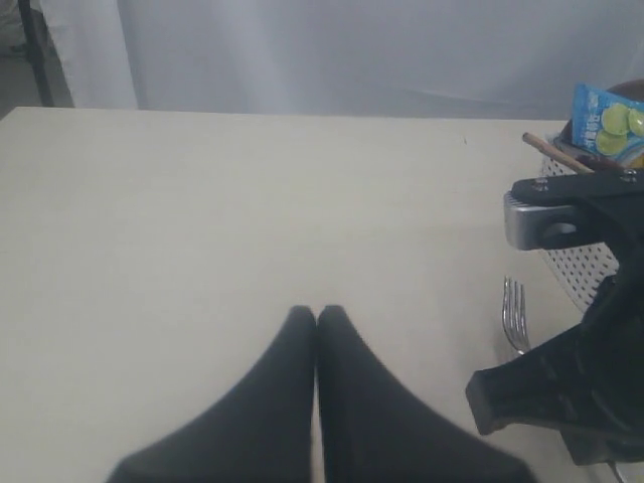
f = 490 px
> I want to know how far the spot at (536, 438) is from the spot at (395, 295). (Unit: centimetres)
Approximately 13.8 centimetres.
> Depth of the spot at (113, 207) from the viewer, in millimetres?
Close to 477 millimetres.
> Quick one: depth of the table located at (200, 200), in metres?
It's about 0.493 metres away.
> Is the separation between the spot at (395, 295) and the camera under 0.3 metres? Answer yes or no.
no
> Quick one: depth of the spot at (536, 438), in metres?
0.292 metres from the camera.
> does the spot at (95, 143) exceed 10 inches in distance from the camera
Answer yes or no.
yes
